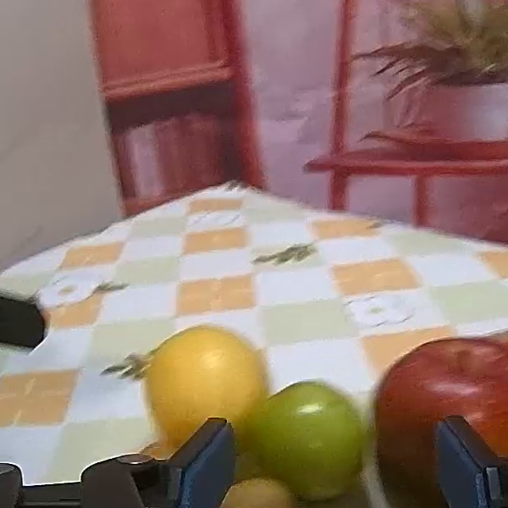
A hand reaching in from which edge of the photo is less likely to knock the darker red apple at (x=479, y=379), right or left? left
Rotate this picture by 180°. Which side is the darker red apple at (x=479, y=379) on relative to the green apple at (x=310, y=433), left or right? left
